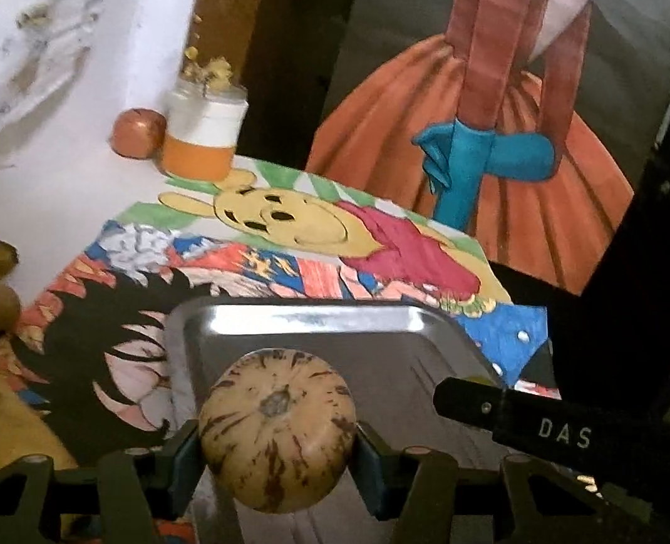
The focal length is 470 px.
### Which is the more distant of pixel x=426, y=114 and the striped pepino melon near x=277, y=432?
Pixel x=426, y=114, by depth.

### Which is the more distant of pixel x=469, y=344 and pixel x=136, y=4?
Pixel x=136, y=4, by depth.

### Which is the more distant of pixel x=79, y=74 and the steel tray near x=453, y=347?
Pixel x=79, y=74, by depth.

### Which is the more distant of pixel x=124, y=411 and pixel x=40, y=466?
Pixel x=124, y=411, by depth.

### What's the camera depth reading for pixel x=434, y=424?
It's roughly 25.5 cm from the lens.

